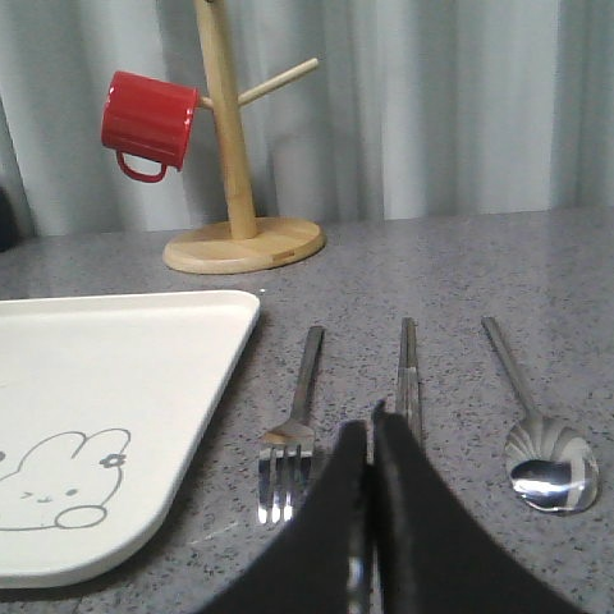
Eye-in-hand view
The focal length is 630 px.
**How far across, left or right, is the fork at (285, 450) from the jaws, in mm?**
37 mm to the left

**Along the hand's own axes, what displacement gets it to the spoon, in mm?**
73 mm to the right, then 87 mm down, then 118 mm forward

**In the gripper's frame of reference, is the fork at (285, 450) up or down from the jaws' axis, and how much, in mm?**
86 mm down

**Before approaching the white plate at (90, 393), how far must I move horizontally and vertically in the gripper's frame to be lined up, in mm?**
158 mm to the left, then 108 mm down

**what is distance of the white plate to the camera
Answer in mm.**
357 mm

